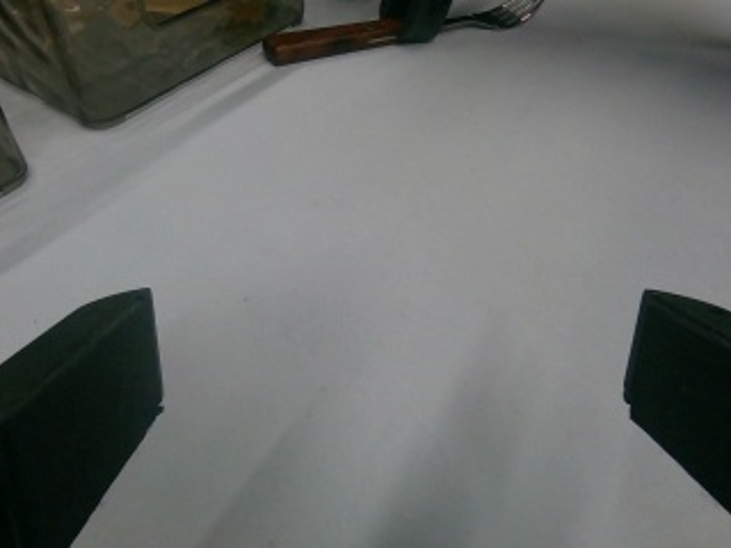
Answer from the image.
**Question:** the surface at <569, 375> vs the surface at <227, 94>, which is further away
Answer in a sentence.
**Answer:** The surface at <227, 94> is the farther one.

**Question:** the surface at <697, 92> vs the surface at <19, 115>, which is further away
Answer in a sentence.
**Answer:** The surface at <697, 92> is the farther one.

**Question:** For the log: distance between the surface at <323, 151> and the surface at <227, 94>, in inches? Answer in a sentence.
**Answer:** It comes to 2.3in.

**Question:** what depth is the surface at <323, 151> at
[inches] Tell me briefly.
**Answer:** About 8.4in from the camera.

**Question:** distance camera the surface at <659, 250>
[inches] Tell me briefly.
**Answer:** About 8.0in.

